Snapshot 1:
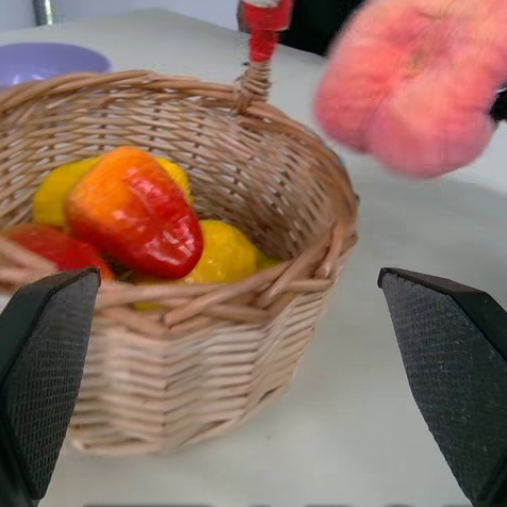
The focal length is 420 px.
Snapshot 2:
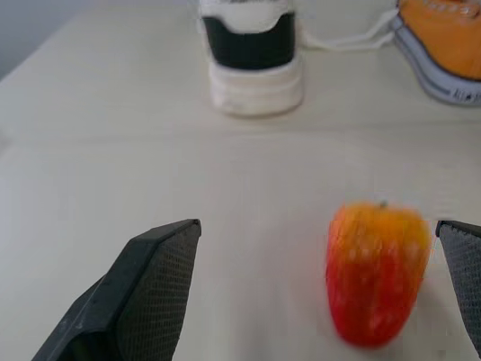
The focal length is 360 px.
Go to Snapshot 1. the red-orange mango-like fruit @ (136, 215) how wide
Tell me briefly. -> That'd be about 6.9 cm.
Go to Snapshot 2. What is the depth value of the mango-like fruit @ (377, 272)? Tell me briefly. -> About 15.5 cm.
